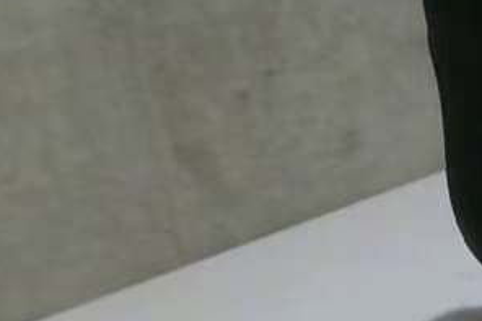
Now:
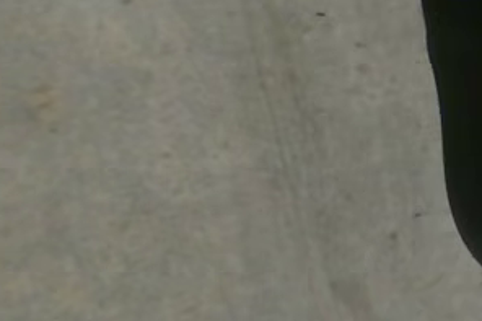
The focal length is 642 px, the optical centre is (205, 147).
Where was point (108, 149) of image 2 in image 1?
out of view
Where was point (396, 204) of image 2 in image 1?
[245, 61]
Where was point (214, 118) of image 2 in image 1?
out of view
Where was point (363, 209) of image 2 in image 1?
[209, 65]
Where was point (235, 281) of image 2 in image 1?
[61, 144]
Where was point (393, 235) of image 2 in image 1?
[242, 95]
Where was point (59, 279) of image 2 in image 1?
out of view
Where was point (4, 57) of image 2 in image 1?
out of view
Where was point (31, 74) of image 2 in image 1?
out of view
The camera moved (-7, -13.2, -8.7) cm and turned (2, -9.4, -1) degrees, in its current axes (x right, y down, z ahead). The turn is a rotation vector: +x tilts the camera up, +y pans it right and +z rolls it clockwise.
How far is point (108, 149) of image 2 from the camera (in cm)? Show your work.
Match in image 1: out of view, so can't triangulate
Depth ≈ 69.1 cm
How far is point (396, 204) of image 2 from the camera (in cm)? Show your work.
Match in image 1: (245, 61)
Lens distortion: small
Without the rotation = (245, 61) rotated by (-2, 9.4, 1) degrees = (354, 84)
Parallax in y = 84 − 204 = -120 px
Pixels from centre = 84 − 147 = -63 px
Depth = (focal length × move down − pixels from centre × move ahead) ÷ parallax = (642 × (-13.2) − (-63) × (-8.7)) ÷ (-120) = (-8474.4 − 548.1) ÷ (-120) = -9022.5 ÷ (-120) = 75.2 cm
